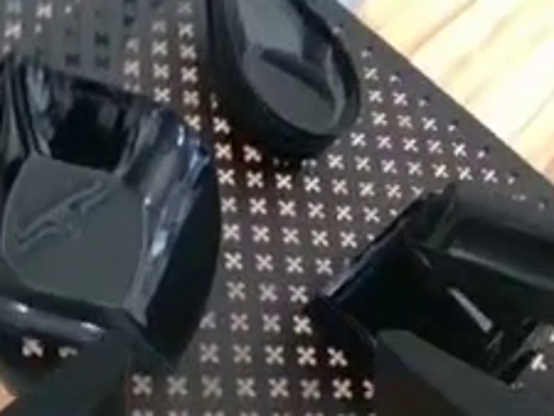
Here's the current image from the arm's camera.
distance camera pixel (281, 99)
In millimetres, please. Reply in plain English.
The distance from the camera to pixel (281, 99) is 281 millimetres.
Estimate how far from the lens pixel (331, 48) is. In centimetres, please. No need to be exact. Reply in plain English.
The distance between the lens and pixel (331, 48) is 30 centimetres.
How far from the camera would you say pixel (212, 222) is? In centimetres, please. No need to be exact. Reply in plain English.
The range from the camera to pixel (212, 222) is 25 centimetres.
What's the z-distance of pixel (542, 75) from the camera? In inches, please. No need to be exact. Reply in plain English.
From where the picture was taken, pixel (542, 75) is about 23 inches away.
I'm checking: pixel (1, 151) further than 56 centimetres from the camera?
No.
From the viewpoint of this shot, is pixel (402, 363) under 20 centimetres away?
Yes.
